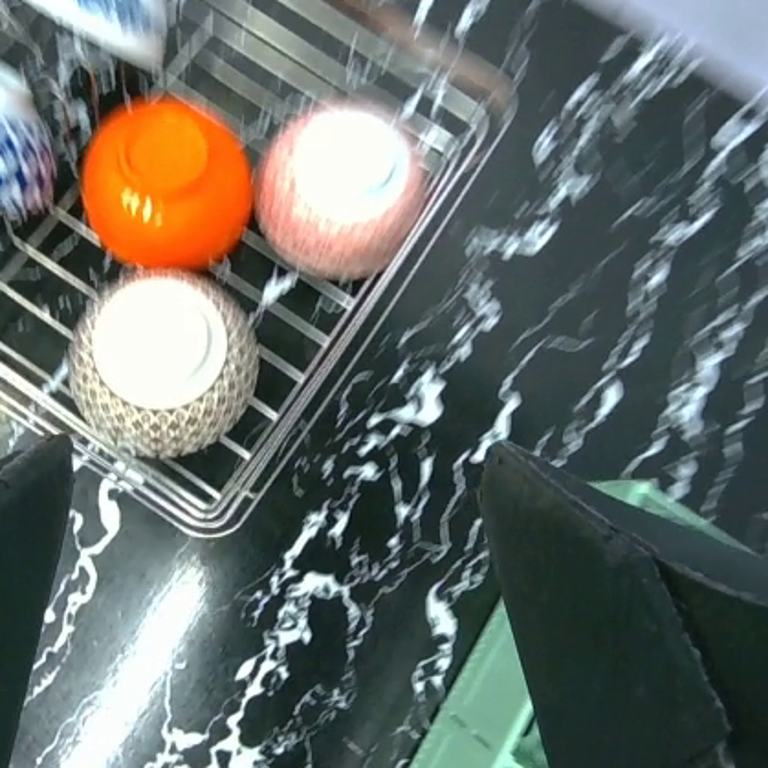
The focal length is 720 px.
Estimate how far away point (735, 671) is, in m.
0.064
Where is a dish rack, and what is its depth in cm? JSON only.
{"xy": [277, 33], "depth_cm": 53.7}
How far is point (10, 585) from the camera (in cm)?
11.7
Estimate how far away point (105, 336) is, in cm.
39.8
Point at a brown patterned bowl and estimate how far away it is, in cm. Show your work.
Pixel: (164, 354)
Endpoints: (97, 431), (229, 298)
Apparent size = √((229 − 97)² + (431 − 298)²) = 187 px
True size ≈ 10.9 cm
Distance from the camera = focal length × true size ÷ apparent size = 720 × 10.9 ÷ 187 = 42.0 cm
